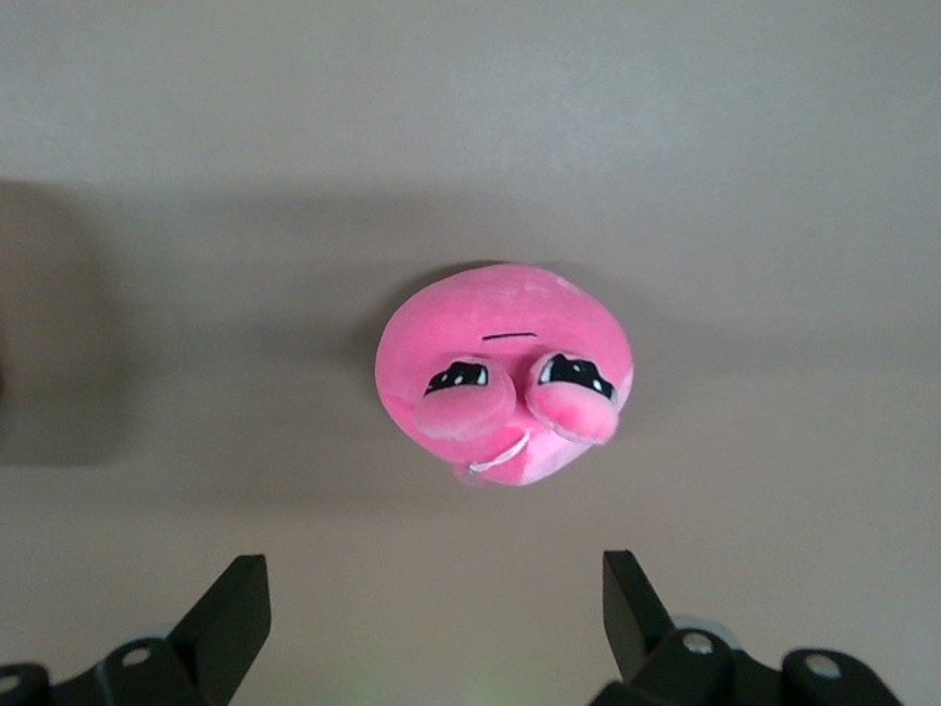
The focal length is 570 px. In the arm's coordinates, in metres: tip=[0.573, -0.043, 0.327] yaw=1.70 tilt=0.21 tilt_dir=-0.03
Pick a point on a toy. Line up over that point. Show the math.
Toy: pixel (505, 366)
Where the gripper would land: (462, 360)
Offset right in the picture ≈ 0.025 m
Offset up in the picture ≈ -0.006 m
Picture right, in the arm's axes = (cos(yaw), sin(yaw)) = (cos(1.70), sin(1.70)) = (-0.129, 0.992)
Picture up, in the arm's axes = (-sin(yaw), cos(yaw)) = (-0.992, -0.129)
Move = offset right * picture right + offset up * picture up = 0.025 * (-0.129, 0.992) + (-0.006) * (-0.992, -0.129) = (0.003, 0.026) m
Goal = tip + move = (0.573, -0.043) + (0.003, 0.026) = (0.576, -0.017) m
Distance to move = sqrt(0.003^2 + 0.026^2) = 0.026 m
Already lined up (within 0.02 m)? 0.026 >= 0.02, so no
